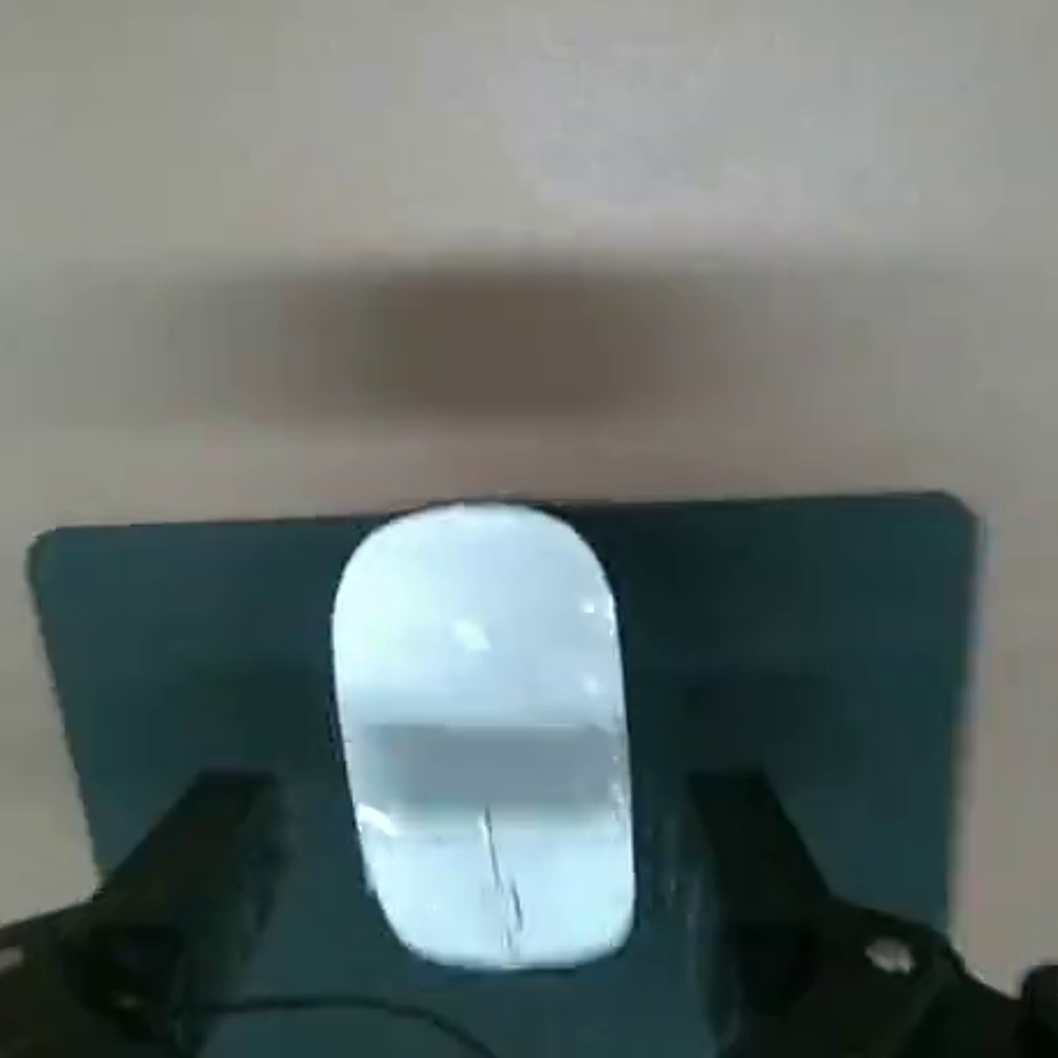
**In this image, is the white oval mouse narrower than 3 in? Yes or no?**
Yes.

